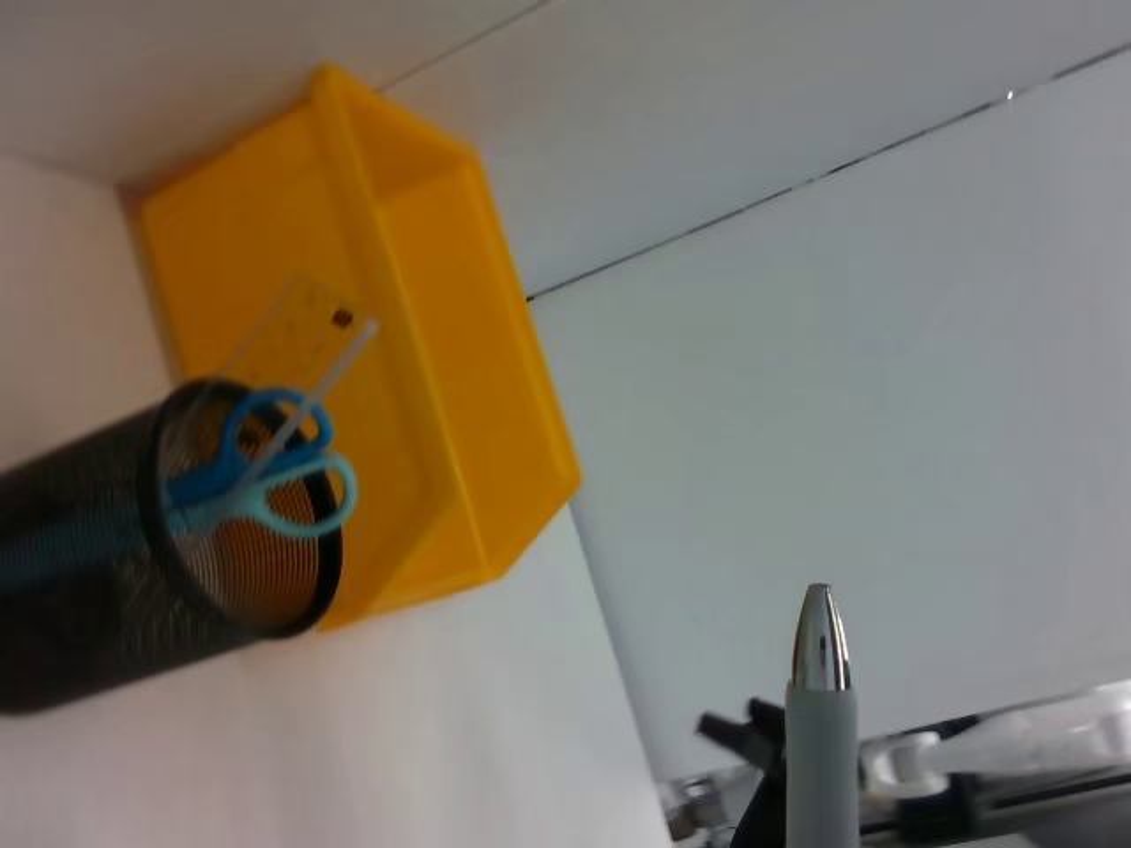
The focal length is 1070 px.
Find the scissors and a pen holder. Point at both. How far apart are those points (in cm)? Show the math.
Scissors: at (209, 481), depth ≈ 34.2 cm
Pen holder: at (112, 601), depth ≈ 30.7 cm
Offset in the image plane ≈ 3.6 cm
Depth offset = 34.2 - 30.7 = 3.5 cm
Total distance = sqrt(offset in the image plane^2 + depth offset^2) = sqrt(3.6^2 + 3.5^2) = 5.0 cm
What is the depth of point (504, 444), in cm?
54.8
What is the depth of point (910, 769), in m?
1.76
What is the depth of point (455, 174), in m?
0.56
